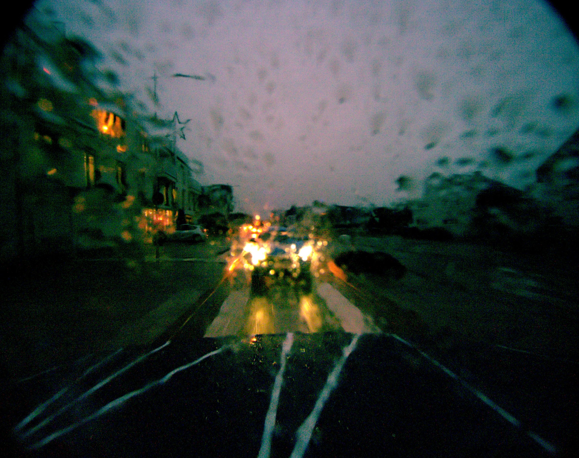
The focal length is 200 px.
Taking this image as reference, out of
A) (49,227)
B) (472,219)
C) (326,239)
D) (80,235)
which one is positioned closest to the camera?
(49,227)

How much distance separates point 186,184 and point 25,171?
65.2 ft

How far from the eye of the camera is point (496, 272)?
6.60 m

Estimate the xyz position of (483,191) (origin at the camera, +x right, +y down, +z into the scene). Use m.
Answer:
(25.10, -5.17, 26.41)

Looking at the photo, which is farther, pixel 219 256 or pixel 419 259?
pixel 219 256

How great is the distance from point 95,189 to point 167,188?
10.4m

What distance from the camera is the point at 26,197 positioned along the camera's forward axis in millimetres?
8298

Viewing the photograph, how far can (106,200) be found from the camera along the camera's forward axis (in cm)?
1066

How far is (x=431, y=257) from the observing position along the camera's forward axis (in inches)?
372

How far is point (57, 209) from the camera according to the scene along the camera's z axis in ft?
31.5

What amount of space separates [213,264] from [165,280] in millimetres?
2431

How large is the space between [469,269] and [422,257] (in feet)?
8.72

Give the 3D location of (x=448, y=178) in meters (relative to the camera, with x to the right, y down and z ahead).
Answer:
(23.27, -7.75, 30.05)

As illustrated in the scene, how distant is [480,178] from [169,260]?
42.8 m

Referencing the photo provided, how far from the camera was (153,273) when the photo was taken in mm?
6718

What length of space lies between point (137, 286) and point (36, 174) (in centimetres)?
852

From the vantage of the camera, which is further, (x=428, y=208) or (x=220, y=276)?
(x=428, y=208)

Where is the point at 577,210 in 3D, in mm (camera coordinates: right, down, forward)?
(26646, -1903, 18889)

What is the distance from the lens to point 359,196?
7.50 metres

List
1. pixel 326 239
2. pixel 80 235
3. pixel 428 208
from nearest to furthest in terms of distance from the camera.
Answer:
pixel 80 235, pixel 326 239, pixel 428 208

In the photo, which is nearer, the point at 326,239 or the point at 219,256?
the point at 219,256

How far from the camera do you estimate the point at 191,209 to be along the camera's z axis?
29526mm

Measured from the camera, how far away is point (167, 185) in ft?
72.8
